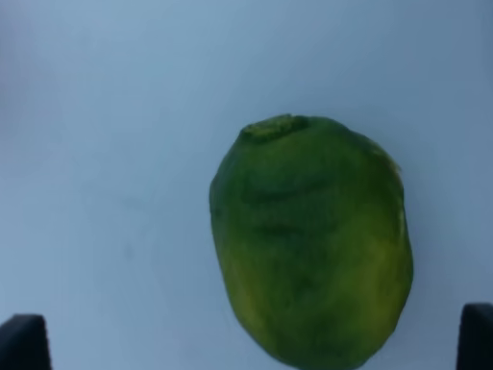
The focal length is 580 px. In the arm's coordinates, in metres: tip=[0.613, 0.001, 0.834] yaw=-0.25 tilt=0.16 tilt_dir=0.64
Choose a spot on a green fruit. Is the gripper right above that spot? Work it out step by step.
Green fruit: at (310, 246)
Spot straight below the gripper: (222, 217)
Gap right in the picture ≈ 0.028 m
Gap up in the picture ≈ -0.007 m
Picture right, in the arm's axes = (cos(yaw), sin(yaw)) = (cos(-0.25), sin(-0.25)) = (0.969, -0.247)
Picture up, in the arm's axes = (-sin(yaw), cos(yaw)) = (0.247, 0.969)
Move = gap right · picture right + gap up · picture up = 0.028 · (0.969, -0.247) + (-0.007) · (0.247, 0.969) = (0.025, -0.014) m
New position = tip + move = (0.613, 0.001) + (0.025, -0.014) = (0.638, -0.013) m
Length of the move = √(0.025² + (-0.014)²) = 0.029 m
Lined up (within 0.02 m)? 0.029 ≥ 0.02, so no
